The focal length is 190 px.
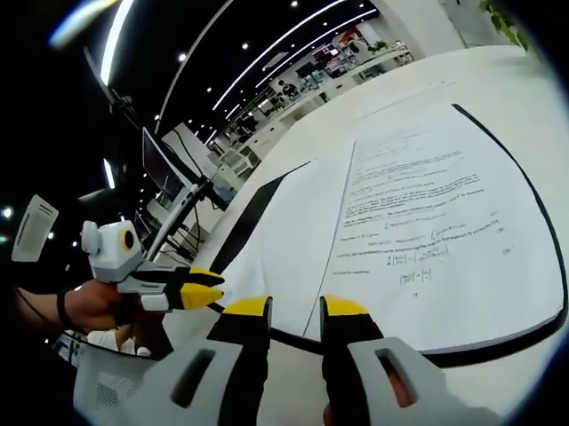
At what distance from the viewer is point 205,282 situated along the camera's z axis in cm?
22.3

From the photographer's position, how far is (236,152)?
9.839 ft

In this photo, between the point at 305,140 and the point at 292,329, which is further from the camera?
the point at 305,140

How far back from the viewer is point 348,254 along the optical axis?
0.147m

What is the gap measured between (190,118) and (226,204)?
527.8cm

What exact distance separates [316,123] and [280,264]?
58.0 cm

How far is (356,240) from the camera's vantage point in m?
0.152

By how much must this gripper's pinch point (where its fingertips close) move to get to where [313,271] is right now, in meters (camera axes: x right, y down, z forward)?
(0.015, -0.014, 0.036)

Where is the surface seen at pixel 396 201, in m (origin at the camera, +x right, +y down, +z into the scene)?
(0.093, -0.014, 0.147)

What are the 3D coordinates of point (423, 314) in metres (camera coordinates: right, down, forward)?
(0.074, 0.054, 0.075)

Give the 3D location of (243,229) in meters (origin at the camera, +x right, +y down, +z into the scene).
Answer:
(-0.097, 0.025, 0.370)

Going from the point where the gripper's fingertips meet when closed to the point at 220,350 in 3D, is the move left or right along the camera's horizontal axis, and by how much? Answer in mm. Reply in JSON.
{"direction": "left", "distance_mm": 30}

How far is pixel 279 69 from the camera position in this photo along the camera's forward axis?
4.519m

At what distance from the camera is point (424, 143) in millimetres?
165

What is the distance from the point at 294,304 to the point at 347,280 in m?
0.050

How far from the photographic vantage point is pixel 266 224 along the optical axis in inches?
12.06

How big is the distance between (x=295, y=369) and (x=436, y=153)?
0.238 metres

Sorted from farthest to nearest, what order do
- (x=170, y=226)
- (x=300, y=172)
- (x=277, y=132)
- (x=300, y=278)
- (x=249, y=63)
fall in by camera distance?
(x=249, y=63)
(x=277, y=132)
(x=170, y=226)
(x=300, y=172)
(x=300, y=278)

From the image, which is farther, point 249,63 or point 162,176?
point 249,63

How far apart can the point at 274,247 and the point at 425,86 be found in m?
0.489

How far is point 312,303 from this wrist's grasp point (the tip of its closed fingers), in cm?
1.8

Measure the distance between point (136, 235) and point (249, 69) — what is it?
5.757 m

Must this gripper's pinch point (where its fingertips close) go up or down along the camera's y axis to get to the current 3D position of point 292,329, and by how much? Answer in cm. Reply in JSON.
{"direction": "down", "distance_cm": 2.7}

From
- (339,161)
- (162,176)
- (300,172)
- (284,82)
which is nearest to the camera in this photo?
(339,161)

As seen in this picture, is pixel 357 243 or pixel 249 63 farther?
pixel 249 63

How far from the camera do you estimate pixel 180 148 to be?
3834 mm

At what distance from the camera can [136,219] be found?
1170 mm
